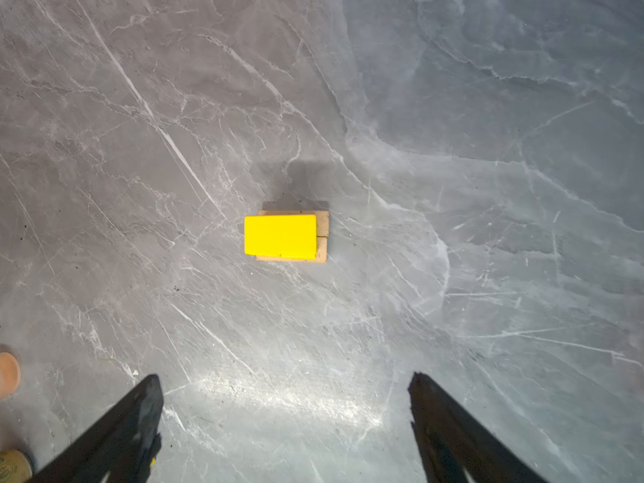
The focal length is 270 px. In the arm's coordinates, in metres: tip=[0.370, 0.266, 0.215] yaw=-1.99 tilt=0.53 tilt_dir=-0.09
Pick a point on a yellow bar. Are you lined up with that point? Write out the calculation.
Yellow bar: pixel (277, 235)
Going straight down, the gripper lands at: (319, 290)
Error right in the picture ~ -0.029 m
Error up in the picture ~ 0.054 m
Picture right, in the arm's axes = (cos(yaw), sin(yaw)) = (cos(-1.99), sin(-1.99)) = (-0.407, -0.913)
Picture up, in the arm's axes = (-sin(yaw), cos(yaw)) = (0.913, -0.407)
Move = error right * picture right + error up * picture up = -0.029 * (-0.407, -0.913) + 0.054 * (0.913, -0.407) = (0.061, 0.004) m
Goal = tip + move = (0.370, 0.266) + (0.061, 0.004) = (0.431, 0.270) m
Distance to move = sqrt(0.061**2 + 0.004**2) = 0.061 m
Lined up (within 0.02 m)? 0.061 >= 0.02, so no
